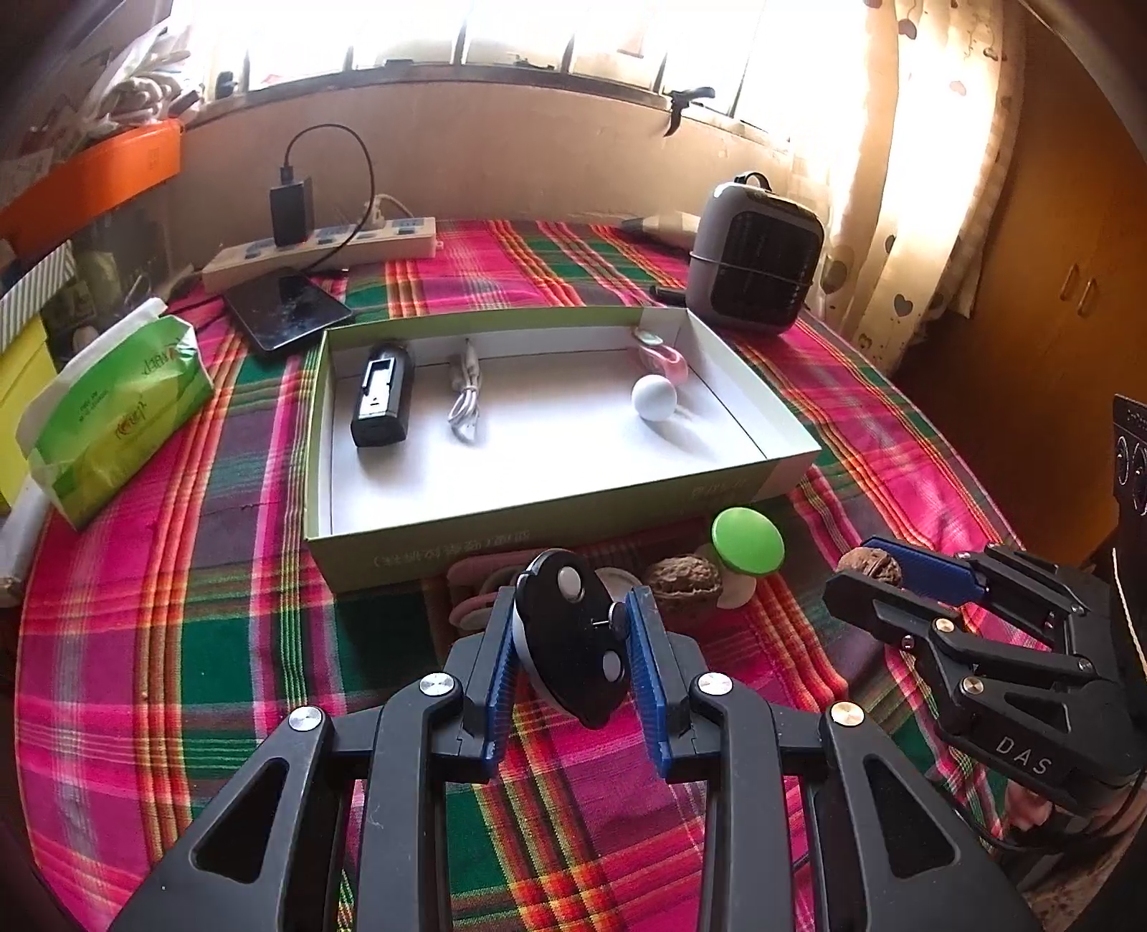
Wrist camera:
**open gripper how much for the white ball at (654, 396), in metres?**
~0.025 metres.

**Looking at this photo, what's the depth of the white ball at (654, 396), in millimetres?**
~238 millimetres.

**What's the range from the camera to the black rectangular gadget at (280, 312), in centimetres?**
~26.4 centimetres.

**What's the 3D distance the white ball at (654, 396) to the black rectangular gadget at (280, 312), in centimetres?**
~28.2 centimetres.

